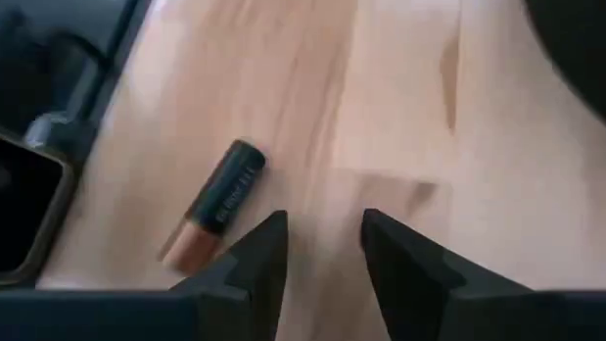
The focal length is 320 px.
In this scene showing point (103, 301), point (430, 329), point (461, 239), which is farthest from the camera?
point (461, 239)

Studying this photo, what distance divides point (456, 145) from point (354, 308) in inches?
2.47

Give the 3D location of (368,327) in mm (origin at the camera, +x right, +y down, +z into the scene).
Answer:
(20, 48, 95)

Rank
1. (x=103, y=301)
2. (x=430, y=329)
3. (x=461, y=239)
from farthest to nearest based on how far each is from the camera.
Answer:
(x=461, y=239) > (x=430, y=329) > (x=103, y=301)

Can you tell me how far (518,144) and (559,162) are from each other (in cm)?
1.3

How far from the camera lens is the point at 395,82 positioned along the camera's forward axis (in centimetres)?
11.4

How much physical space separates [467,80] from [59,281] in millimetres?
159

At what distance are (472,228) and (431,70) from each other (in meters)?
0.06

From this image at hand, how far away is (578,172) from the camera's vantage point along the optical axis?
0.10 m

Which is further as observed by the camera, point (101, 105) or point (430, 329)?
point (101, 105)

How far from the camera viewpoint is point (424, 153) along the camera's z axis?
0.11 metres

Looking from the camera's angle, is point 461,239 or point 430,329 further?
point 461,239

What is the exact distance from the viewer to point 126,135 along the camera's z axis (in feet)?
0.40

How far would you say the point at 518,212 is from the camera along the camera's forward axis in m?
0.10

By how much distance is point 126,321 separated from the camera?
3.4 centimetres

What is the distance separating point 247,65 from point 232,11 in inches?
1.17

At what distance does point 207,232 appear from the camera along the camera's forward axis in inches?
3.96

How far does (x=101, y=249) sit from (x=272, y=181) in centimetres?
6.5

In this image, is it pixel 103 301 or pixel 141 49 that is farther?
pixel 141 49

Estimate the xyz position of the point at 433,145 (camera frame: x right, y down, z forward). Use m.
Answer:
(0.044, -0.008, 0.107)

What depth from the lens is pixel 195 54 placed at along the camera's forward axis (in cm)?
12.8

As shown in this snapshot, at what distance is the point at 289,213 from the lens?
0.344 feet

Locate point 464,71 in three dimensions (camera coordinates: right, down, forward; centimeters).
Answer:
(5.8, -3.6, 11.4)
